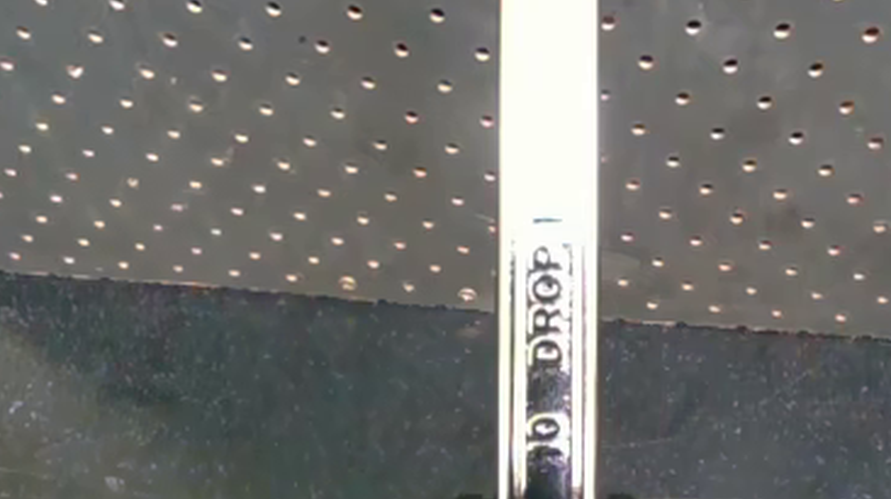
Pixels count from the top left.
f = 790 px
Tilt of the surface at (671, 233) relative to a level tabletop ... 85 deg
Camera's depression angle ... 51 deg
